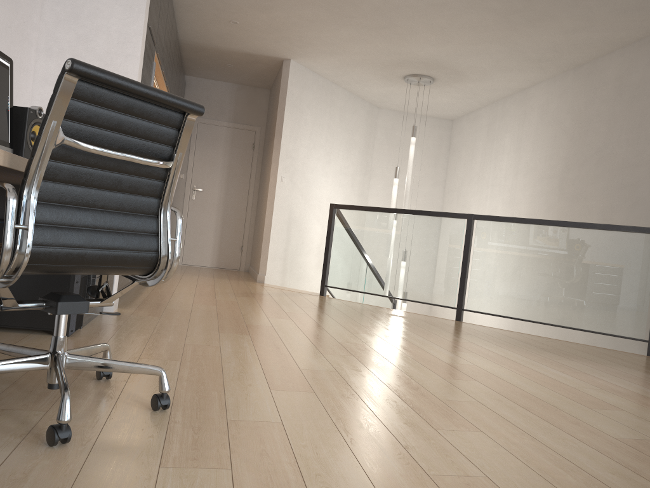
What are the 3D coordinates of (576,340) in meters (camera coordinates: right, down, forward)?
(2.41, 0.93, 5.40)

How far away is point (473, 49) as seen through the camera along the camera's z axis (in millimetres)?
5731

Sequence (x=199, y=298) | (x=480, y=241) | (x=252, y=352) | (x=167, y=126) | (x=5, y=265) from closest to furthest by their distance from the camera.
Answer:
1. (x=5, y=265)
2. (x=167, y=126)
3. (x=252, y=352)
4. (x=199, y=298)
5. (x=480, y=241)

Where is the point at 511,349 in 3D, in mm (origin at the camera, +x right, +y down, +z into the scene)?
(1300, 735, 3916)

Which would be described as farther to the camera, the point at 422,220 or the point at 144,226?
the point at 422,220

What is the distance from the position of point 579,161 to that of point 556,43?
1.18 m

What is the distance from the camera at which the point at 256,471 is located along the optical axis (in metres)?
1.45

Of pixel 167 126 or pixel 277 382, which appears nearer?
pixel 167 126

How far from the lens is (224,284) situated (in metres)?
6.11

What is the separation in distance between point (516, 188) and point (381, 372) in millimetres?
4699

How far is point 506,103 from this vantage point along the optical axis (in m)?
7.24

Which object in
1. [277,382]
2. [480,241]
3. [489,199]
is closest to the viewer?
[277,382]

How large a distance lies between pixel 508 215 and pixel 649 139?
225cm

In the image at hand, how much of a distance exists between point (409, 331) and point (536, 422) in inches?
80.1

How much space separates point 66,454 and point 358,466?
76 centimetres

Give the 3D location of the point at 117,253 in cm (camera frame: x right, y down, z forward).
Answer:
(-63, 3, 171)

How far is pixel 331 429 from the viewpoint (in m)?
1.84

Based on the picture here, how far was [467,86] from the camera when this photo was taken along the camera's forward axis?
7.00m

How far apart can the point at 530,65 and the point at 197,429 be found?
5.56 metres

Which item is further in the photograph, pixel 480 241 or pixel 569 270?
pixel 480 241

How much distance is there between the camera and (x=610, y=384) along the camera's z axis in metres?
3.12

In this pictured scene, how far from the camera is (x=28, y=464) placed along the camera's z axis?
1.34 meters

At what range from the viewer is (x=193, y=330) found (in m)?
3.28
